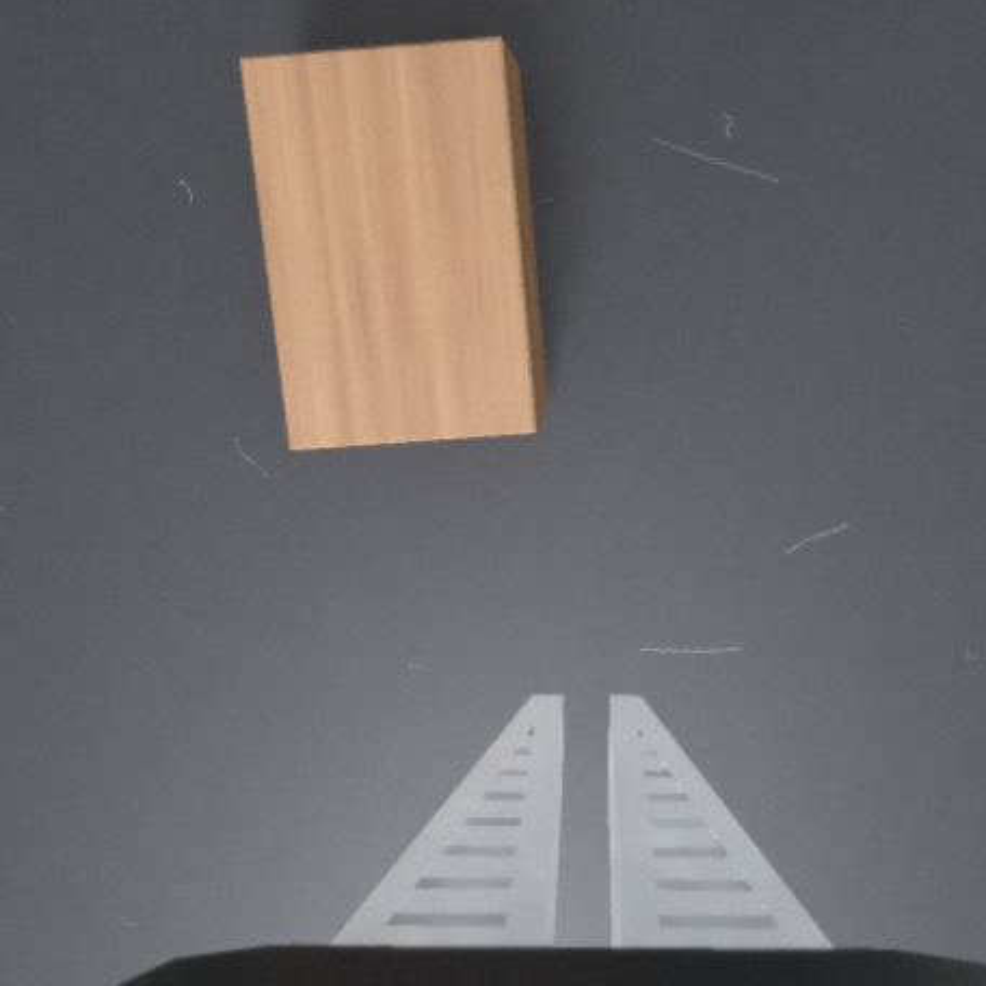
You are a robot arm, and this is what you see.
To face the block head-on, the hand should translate 32 mm left and 66 mm up.
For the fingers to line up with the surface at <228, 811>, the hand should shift 79 mm left.
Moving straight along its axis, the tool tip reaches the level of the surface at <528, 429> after 44 mm.
